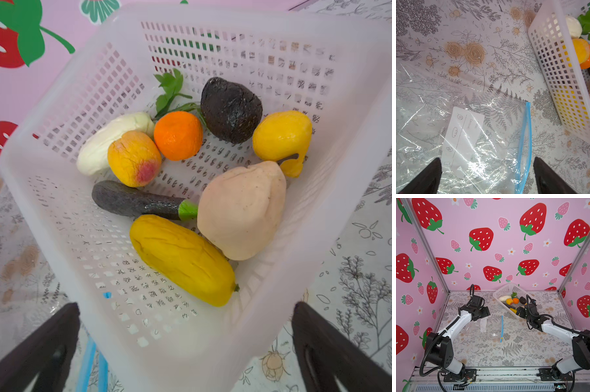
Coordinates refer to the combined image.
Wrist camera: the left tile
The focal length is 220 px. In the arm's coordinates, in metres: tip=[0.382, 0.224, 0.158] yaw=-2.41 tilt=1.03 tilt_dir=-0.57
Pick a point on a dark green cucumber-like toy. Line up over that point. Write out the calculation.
Dark green cucumber-like toy: at (137, 203)
Spot straight below the gripper: (245, 317)
Gap right in the picture ≈ -0.099 m
Gap up in the picture ≈ 0.110 m
Picture right, in the arm's axes = (cos(yaw), sin(yaw)) = (cos(-2.41), sin(-2.41)) = (-0.744, -0.668)
Picture up, in the arm's axes = (-sin(yaw), cos(yaw)) = (0.668, -0.744)
Move = gap right × picture right + gap up × picture up = -0.099 × (-0.744, -0.668) + 0.110 × (0.668, -0.744) = (0.147, -0.016) m
Target = tip + move = (0.382, 0.224) + (0.147, -0.016) = (0.529, 0.208) m
Distance to move = √(0.147² + (-0.016)²) = 0.148 m
Lined up before the move (within 0.02 m)? 0.148 ≥ 0.02, so no
